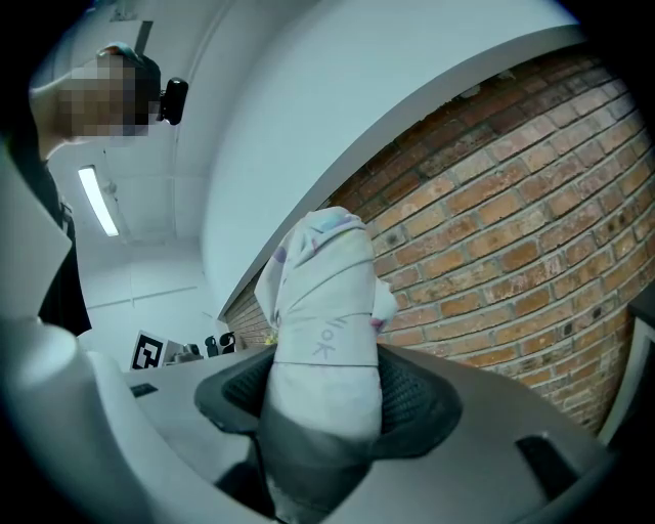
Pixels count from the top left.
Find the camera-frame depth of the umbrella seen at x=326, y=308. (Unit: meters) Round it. 0.08 meters.
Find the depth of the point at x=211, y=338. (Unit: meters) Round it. 1.97 meters.
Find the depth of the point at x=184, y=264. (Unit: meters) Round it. 2.22 meters.
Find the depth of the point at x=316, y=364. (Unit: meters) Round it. 0.07 meters.
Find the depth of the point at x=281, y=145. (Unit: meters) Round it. 0.48 meters.
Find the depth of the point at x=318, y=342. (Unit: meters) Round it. 0.07 meters.
